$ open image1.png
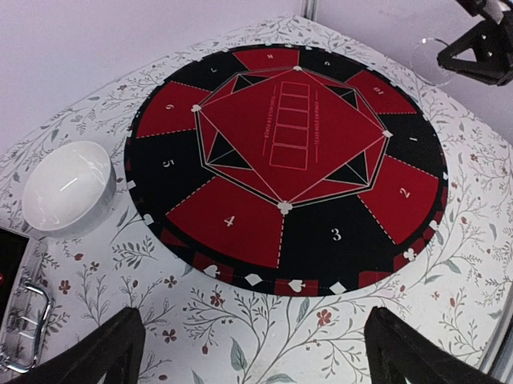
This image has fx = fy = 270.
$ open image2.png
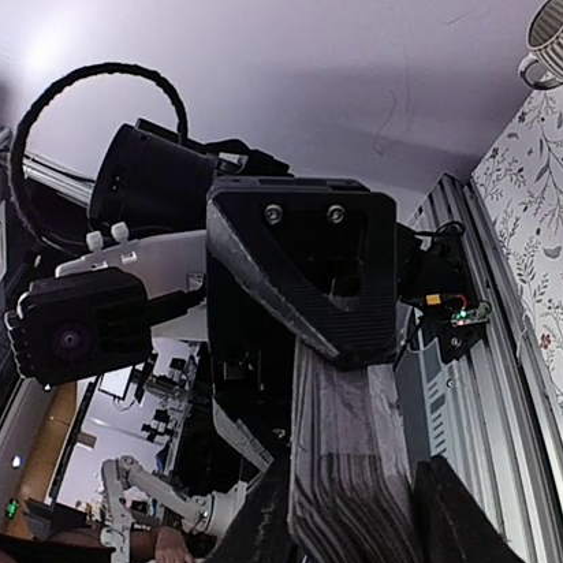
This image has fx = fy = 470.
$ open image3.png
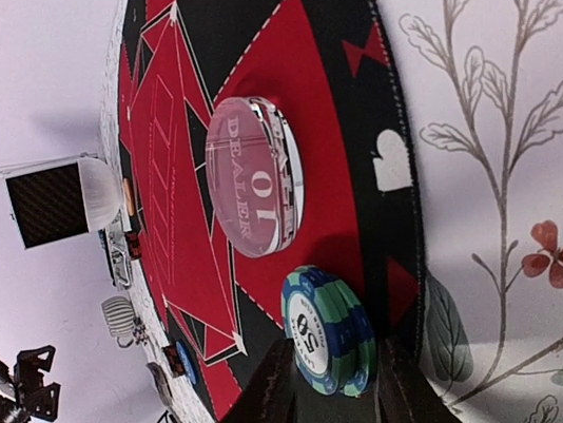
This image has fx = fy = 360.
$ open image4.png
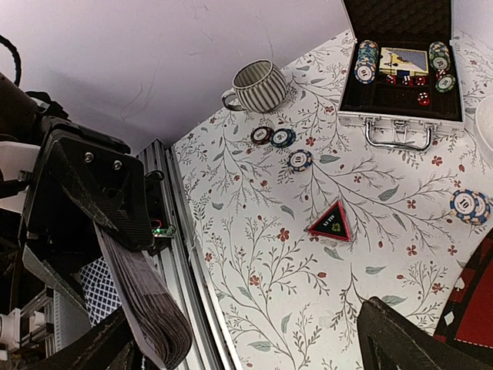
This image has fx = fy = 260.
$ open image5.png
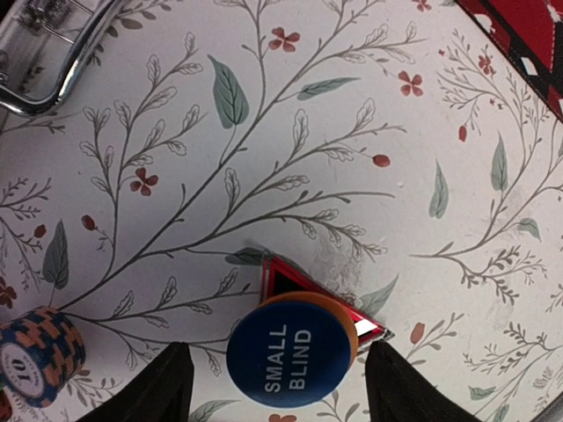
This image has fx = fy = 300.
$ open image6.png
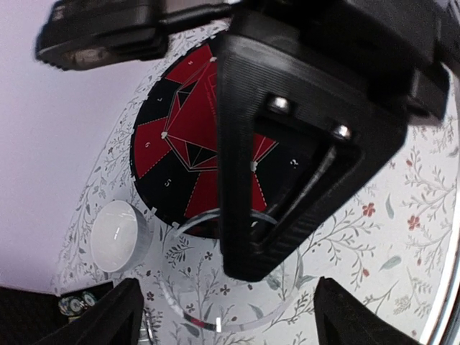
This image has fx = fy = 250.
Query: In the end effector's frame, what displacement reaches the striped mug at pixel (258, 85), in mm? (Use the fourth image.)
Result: Head 19 mm to the right, 56 mm up and 414 mm forward.
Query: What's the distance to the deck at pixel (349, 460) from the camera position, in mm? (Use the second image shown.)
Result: About 78 mm.
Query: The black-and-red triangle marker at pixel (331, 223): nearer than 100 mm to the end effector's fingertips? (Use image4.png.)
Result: no
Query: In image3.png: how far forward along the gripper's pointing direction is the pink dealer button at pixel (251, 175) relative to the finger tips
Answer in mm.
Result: 49 mm in the pointing direction.
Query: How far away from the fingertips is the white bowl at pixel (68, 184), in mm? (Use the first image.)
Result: The gap is 294 mm.
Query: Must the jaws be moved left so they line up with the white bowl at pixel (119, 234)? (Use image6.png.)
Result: yes
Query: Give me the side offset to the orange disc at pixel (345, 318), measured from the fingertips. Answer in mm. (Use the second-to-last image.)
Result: About 26 mm to the right.
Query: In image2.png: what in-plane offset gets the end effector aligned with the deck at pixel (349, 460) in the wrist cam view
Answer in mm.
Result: 2 mm to the left and 17 mm up to line up with the deck at pixel (349, 460).
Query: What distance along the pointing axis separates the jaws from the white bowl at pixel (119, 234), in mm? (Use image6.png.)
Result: 237 mm along the approach axis.
